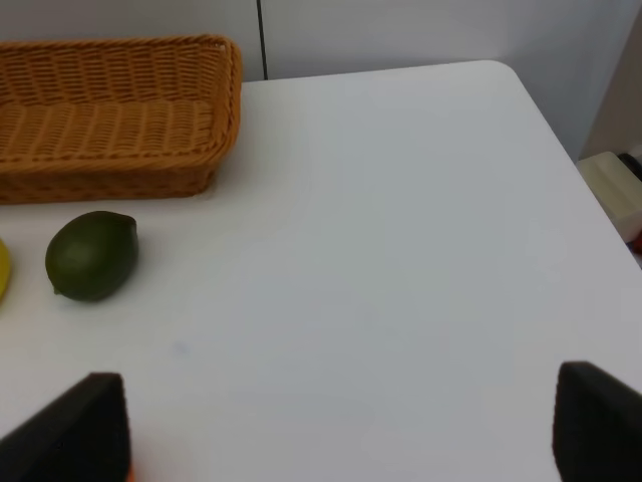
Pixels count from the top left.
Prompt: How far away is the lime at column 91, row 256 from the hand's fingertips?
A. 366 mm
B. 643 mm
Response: A.

